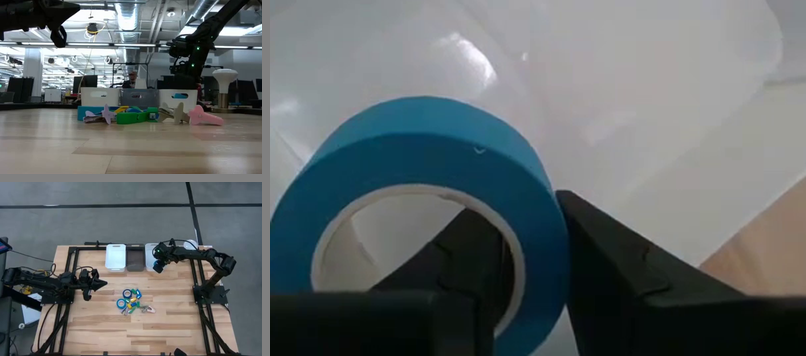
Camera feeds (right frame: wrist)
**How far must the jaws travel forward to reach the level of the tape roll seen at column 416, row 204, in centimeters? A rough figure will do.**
About 3 centimeters.

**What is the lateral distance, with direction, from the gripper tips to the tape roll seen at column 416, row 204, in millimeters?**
35 millimeters left.

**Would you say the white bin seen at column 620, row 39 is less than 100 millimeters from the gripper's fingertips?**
Yes.

